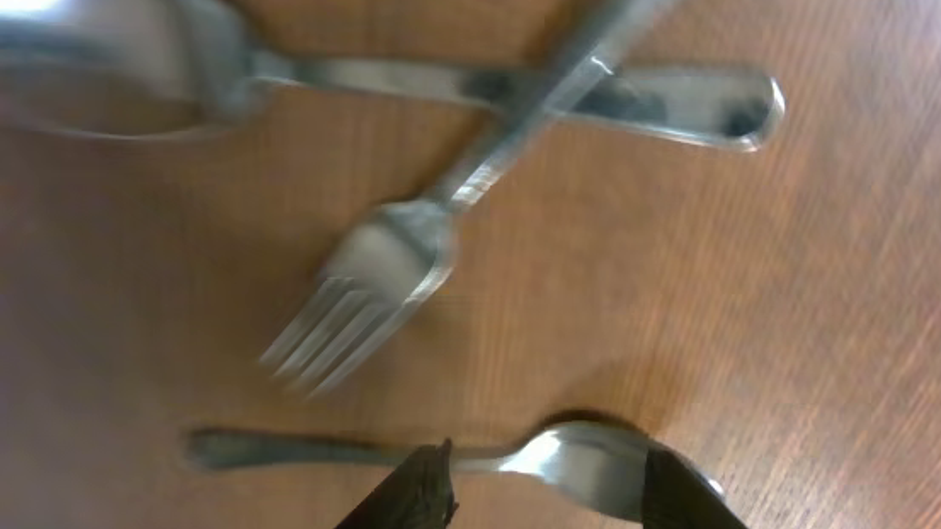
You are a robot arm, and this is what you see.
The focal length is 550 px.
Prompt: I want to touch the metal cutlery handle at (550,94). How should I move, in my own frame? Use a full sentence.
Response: My fingers reach the metal cutlery handle at (550,94) once I move 0.2 cm to the right, 5.3 cm up and 8.3 cm forward.

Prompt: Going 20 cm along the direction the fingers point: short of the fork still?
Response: No

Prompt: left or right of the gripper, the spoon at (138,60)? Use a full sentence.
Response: From the hand's current position, the spoon at (138,60) is to the left.

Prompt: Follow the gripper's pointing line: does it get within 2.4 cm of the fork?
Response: No

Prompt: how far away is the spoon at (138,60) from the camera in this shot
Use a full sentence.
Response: From where the picture was taken, the spoon at (138,60) is about 15.1 cm away.

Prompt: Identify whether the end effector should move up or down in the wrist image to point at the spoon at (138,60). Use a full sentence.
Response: Judging by the wrist camera, the tool tip reaches alignment with the spoon at (138,60) by moving up.

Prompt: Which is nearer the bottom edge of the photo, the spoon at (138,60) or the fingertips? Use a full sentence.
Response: The fingertips are closer to the bottom edge than the spoon at (138,60).

